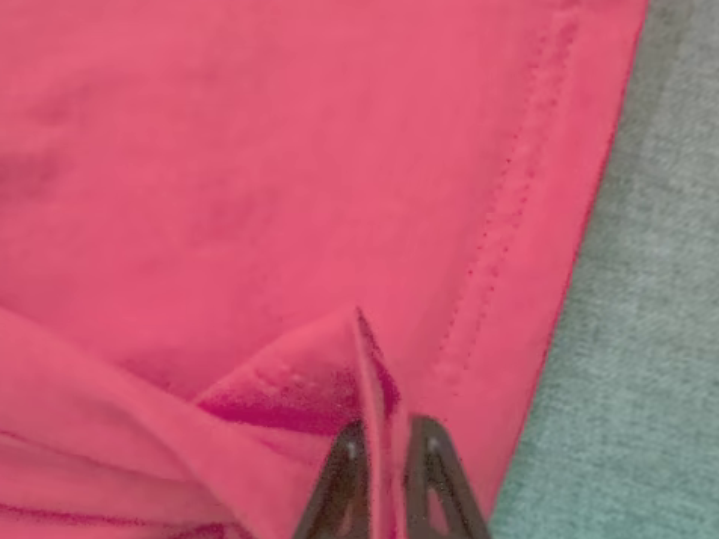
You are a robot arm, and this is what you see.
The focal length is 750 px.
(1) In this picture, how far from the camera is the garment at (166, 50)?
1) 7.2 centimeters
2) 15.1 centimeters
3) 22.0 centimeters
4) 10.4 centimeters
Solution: 2
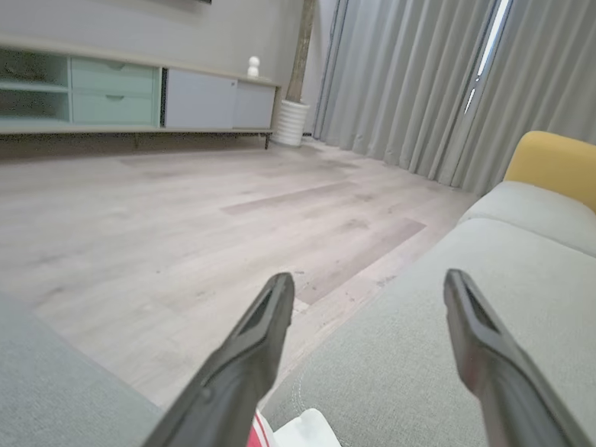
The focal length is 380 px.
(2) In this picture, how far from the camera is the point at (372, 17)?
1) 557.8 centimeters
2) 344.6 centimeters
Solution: 2
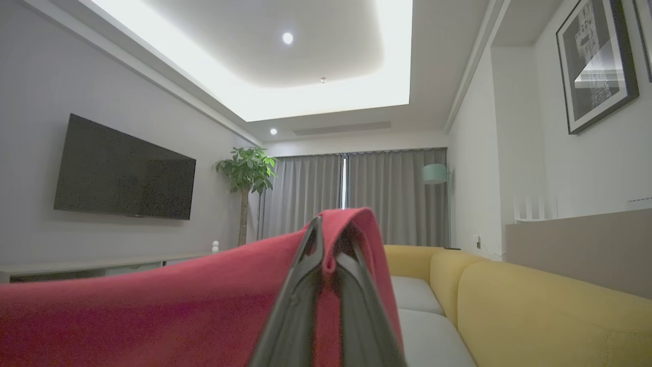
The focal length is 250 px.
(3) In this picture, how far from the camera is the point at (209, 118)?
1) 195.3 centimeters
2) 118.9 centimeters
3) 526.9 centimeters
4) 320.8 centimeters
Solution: 4
